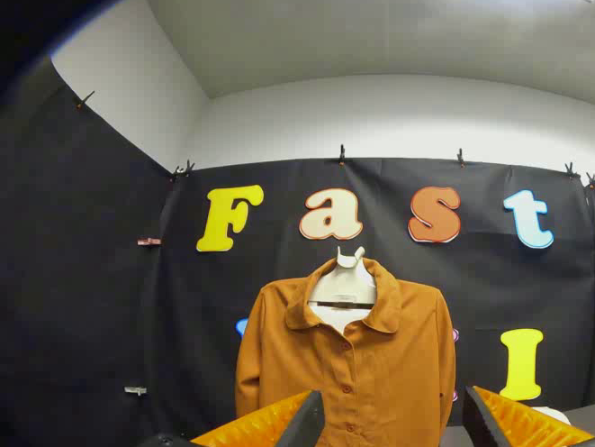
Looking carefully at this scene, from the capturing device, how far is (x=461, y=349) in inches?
30.13

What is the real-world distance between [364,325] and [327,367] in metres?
0.117

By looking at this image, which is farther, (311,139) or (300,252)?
(311,139)

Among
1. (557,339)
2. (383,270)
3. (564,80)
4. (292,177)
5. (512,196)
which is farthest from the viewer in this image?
(564,80)

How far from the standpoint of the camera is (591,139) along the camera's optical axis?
1.274 metres

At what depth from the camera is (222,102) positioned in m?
2.314

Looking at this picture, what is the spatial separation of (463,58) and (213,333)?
250.9cm

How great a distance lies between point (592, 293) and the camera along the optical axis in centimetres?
64.9

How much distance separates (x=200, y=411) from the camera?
86.4cm

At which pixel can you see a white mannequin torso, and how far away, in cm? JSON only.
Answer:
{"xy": [346, 287], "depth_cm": 57.7}

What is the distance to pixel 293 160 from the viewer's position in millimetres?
1296

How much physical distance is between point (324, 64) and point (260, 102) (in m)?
0.586

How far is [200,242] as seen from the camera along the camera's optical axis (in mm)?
1168

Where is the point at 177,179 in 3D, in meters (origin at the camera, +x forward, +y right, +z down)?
(1.414, -0.625, -0.267)

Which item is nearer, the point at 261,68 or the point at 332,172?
the point at 332,172

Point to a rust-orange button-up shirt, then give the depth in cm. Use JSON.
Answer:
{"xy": [353, 382], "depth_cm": 45.9}

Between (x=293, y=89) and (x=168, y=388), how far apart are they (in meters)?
2.281

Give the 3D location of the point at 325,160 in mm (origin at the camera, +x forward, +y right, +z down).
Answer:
(1259, 107, -311)

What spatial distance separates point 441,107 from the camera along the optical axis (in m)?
1.663
